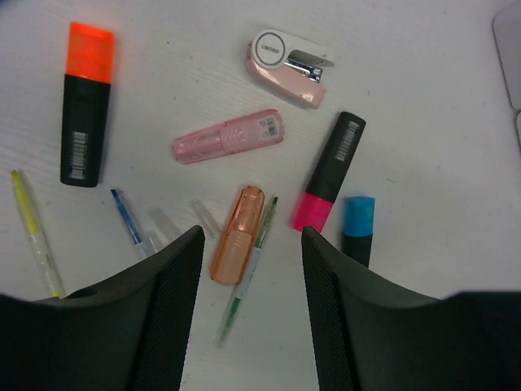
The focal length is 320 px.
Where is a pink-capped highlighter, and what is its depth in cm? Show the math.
Location: (330, 172)
Opposite edges: (315, 167), (342, 180)
Apparent span = sqrt((342 - 315)**2 + (180 - 167)**2) = 30 px
Real span ~ 2.5 cm
Depth = focal length * real span / apparent span = 320 * 2.5 / 30 = 26.7 cm
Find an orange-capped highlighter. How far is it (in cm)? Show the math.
Location: (88, 102)
Opposite edges: (76, 185), (93, 27)
Apparent span = sqrt((93 - 76)**2 + (185 - 27)**2) = 159 px
Real span ~ 10.4 cm
Depth = focal length * real span / apparent span = 320 * 10.4 / 159 = 20.9 cm
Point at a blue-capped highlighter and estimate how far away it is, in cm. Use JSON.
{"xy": [356, 227], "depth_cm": 27.7}
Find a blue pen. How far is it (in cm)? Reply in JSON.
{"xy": [129, 218], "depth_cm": 24.0}
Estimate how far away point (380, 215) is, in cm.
29.7
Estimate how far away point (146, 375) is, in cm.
8.1
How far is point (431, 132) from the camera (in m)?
0.289
